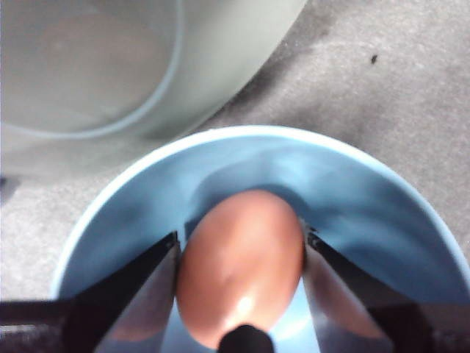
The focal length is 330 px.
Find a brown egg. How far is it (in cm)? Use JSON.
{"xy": [240, 268], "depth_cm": 10.4}
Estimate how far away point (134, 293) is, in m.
0.085
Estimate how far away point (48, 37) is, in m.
0.151
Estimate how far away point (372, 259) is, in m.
0.122
